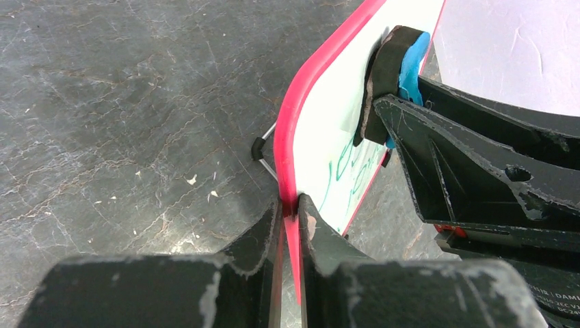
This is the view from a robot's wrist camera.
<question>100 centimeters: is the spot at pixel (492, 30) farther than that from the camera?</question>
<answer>no</answer>
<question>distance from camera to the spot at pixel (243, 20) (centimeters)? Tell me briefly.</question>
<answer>In this image, the depth of the spot at pixel (243, 20) is roughly 32.3 centimeters.</answer>
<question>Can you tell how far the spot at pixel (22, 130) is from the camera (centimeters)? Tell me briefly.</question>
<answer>The spot at pixel (22, 130) has a depth from the camera of 20.0 centimeters.</answer>
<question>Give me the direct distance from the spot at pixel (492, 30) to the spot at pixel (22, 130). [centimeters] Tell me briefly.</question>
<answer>The distance from the spot at pixel (492, 30) to the spot at pixel (22, 130) is 74.6 centimeters.</answer>
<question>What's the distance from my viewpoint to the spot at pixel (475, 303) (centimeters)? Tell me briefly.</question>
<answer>The camera sees the spot at pixel (475, 303) at a depth of 3.1 centimeters.</answer>
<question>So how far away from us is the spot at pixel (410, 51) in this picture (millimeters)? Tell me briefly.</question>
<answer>Seen from the camera, the spot at pixel (410, 51) lies at a depth of 147 millimeters.</answer>
